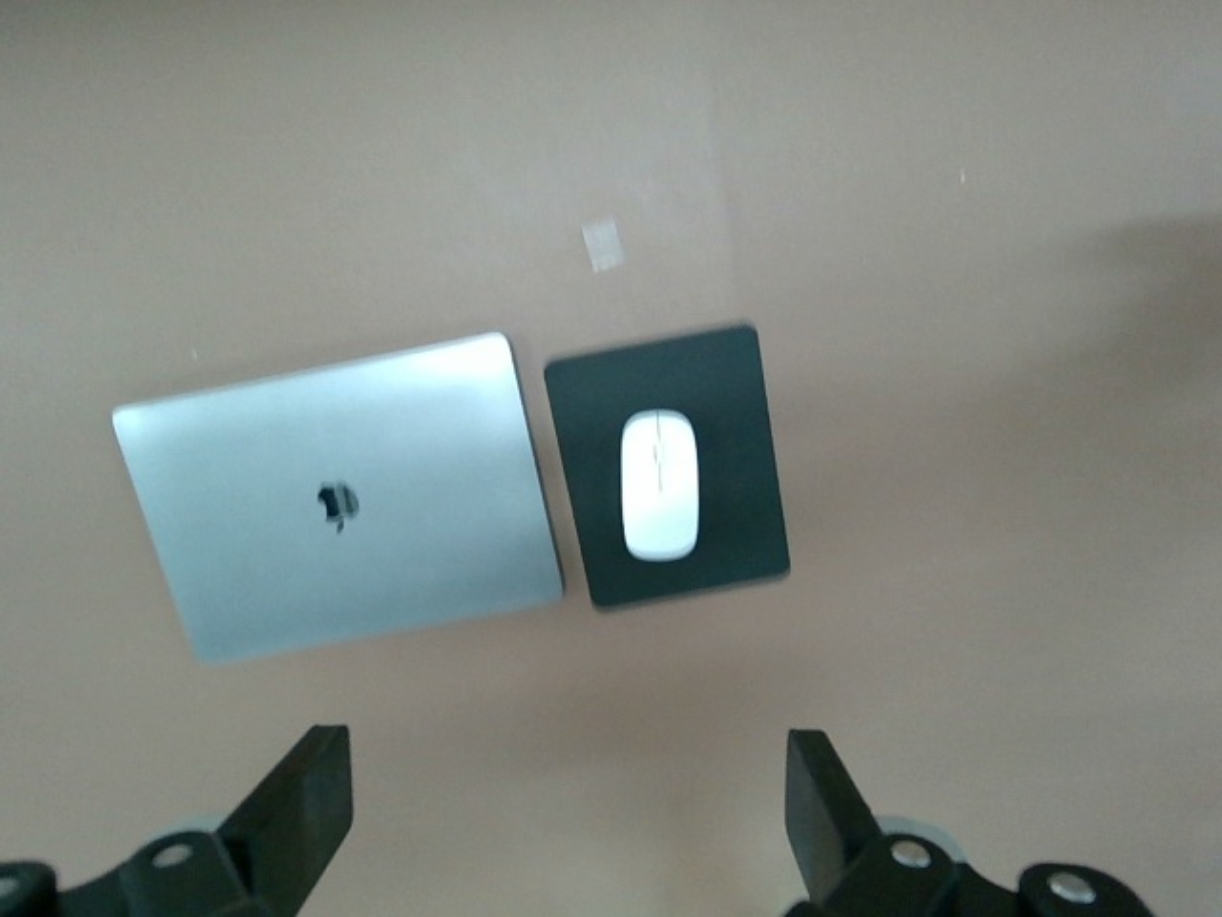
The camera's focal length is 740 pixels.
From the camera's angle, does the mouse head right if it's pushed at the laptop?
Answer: no
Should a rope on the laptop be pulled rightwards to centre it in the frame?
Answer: yes
